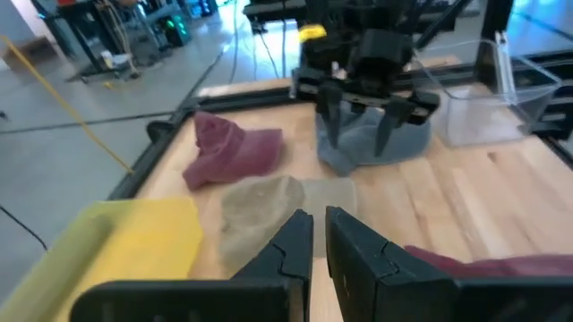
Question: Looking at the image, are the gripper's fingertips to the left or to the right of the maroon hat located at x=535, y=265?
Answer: left

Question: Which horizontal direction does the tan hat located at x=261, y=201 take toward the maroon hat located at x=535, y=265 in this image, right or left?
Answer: right

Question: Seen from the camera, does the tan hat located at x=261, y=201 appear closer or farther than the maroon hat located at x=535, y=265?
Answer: farther

